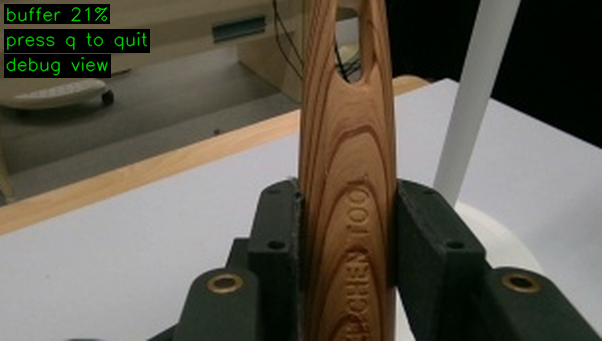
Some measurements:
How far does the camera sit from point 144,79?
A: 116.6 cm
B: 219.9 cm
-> B
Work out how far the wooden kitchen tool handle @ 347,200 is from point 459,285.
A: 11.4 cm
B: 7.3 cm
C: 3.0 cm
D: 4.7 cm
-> C
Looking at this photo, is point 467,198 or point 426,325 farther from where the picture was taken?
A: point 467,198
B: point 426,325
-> A
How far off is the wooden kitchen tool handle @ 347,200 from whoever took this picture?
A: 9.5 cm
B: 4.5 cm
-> A
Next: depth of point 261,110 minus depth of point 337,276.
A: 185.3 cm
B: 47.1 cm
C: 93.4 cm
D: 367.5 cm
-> A
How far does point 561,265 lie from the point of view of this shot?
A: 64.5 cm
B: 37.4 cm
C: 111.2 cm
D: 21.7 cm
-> B
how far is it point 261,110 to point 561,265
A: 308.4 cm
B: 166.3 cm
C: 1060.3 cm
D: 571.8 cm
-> B
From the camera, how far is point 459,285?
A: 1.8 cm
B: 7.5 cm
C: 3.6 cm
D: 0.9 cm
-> B
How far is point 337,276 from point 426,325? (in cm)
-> 2.2 cm
